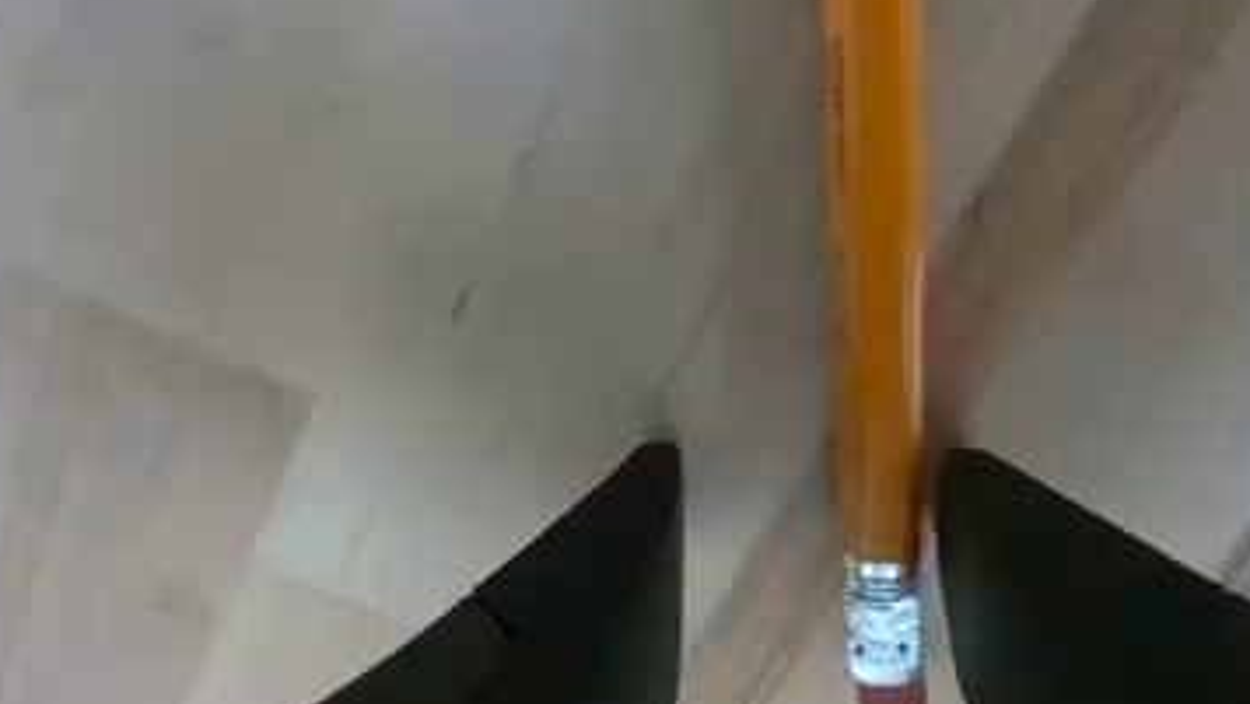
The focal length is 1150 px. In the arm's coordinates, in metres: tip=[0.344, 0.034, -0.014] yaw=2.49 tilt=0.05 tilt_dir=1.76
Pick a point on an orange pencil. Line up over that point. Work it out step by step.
Orange pencil: at (863, 148)
Going straight down, the gripper lands at: (834, 515)
Error right in the image ≈ 0.001 m
Error up in the image ≈ 0.036 m
Image right, in the arm's axes = (cos(yaw), sin(yaw)) = (cos(2.49), sin(2.49)) = (-0.795, 0.606)
Image up, in the arm's axes = (-sin(yaw), cos(yaw)) = (-0.606, -0.795)
Move = error right * image right + error up * image up = 0.001 * (-0.795, 0.606) + 0.036 * (-0.606, -0.795) = (-0.023, -0.028) m
New position = tip + move = (0.344, 0.034) + (-0.023, -0.028) = (0.321, 0.006) m
Length of the move = sqrt((-0.023)^2 + (-0.028)^2) = 0.036 m
Lined up before the move (within 0.02 m)? 0.036 >= 0.02, so no
